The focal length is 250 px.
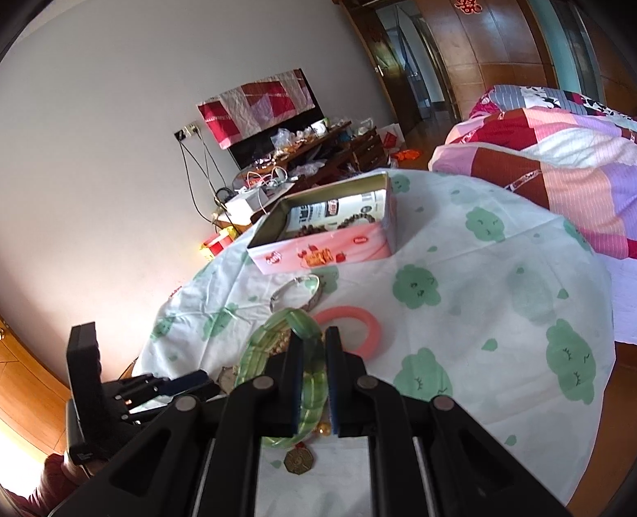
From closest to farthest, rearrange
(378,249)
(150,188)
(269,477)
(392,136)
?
(269,477)
(378,249)
(150,188)
(392,136)

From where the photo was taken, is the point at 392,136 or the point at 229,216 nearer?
the point at 229,216

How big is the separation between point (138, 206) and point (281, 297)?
1431 mm

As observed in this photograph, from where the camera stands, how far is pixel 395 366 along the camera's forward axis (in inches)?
6.90

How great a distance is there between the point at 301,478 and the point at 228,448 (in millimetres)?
133

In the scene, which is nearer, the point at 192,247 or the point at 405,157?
the point at 192,247

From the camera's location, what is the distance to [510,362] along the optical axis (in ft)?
0.417

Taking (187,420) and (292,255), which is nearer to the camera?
(187,420)

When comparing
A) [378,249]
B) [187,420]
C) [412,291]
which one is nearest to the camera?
[187,420]

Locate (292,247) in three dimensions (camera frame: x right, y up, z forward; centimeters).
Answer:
(-3.2, 1.4, 31.1)

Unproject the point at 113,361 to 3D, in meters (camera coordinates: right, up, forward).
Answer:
(-1.396, -0.684, 1.169)

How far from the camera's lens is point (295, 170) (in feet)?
5.004

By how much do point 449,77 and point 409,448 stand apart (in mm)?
3246

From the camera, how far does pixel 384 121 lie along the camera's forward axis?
2.635 metres

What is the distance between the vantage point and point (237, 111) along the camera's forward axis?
1.345m

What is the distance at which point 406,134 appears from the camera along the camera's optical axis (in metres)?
2.870

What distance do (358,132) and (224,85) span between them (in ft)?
3.554

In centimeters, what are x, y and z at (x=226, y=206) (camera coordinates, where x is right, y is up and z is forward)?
(-52.1, 29.9, 134.5)

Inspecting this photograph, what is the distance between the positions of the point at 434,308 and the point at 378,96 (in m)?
3.128

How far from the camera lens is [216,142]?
1454 millimetres

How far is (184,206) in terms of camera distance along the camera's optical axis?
141.3 centimetres

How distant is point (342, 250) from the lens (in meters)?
0.293

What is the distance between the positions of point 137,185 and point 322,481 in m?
1.640
